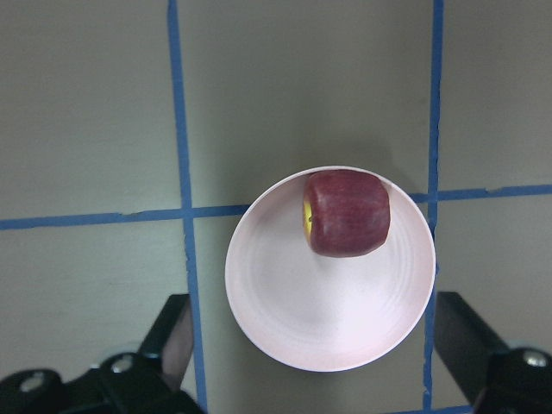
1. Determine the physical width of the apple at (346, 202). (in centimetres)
7.4
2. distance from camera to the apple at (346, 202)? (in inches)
12.6
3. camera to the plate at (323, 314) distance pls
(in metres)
0.409
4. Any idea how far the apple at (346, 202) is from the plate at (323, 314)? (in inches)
5.7
